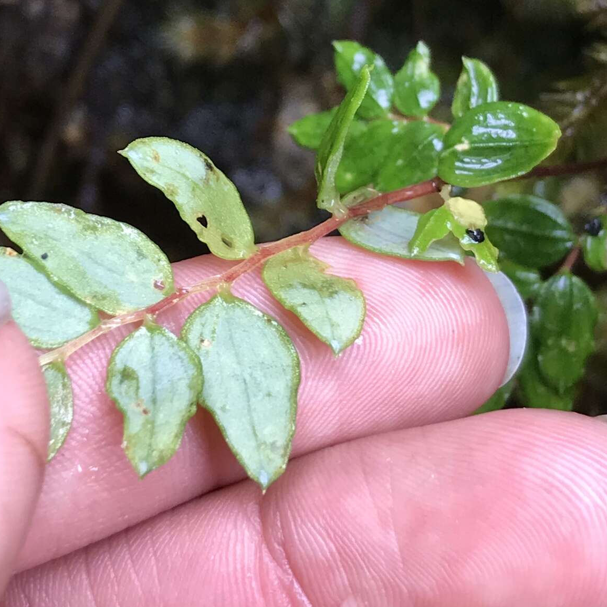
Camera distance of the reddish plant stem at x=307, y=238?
10.9 centimetres
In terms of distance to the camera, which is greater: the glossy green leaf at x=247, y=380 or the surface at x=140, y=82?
the surface at x=140, y=82
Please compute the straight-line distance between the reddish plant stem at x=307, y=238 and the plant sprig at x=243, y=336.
1.3 centimetres
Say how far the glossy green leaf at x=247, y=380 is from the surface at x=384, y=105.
3.8 centimetres
